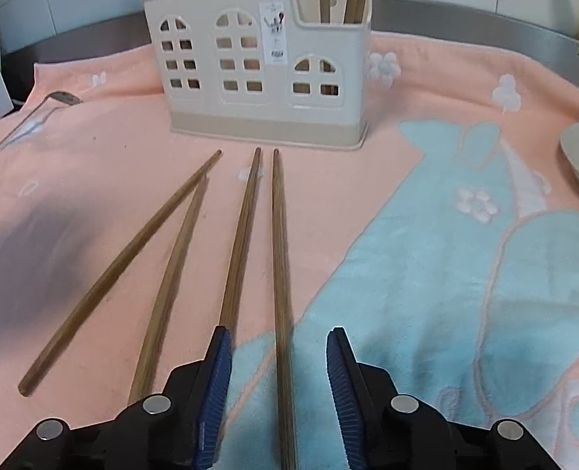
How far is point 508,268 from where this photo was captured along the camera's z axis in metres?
0.193

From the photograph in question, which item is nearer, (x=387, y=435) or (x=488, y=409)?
(x=387, y=435)

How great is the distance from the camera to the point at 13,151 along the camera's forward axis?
0.350 meters

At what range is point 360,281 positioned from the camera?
195mm

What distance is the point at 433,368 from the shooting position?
0.500 feet

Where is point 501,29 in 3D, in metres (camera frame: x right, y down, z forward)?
(0.232, -0.224, 0.296)

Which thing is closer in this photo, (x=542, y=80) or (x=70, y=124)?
(x=542, y=80)

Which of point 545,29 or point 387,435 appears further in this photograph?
point 545,29

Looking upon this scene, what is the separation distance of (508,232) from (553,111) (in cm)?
22.4

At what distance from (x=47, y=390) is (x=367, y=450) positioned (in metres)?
0.172

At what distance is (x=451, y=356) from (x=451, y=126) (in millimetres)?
255

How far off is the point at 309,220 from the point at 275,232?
2.5cm

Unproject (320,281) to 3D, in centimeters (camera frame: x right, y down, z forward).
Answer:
(1.7, 2.6, 19.7)

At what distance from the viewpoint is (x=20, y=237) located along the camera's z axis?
240 millimetres

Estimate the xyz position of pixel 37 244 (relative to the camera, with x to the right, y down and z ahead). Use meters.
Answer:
(-0.196, 0.006, 0.233)

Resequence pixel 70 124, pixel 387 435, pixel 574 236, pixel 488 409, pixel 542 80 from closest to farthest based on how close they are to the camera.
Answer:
pixel 387 435 < pixel 488 409 < pixel 574 236 < pixel 542 80 < pixel 70 124

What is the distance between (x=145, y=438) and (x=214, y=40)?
0.919ft

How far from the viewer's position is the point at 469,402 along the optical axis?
0.454 feet

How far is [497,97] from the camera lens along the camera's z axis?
339 millimetres

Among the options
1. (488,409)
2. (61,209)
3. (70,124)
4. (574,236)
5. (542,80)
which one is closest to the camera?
(488,409)

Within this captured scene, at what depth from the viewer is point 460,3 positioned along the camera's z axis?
1.025 ft

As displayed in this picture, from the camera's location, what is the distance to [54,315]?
185 millimetres

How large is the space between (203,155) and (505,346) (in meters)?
0.267
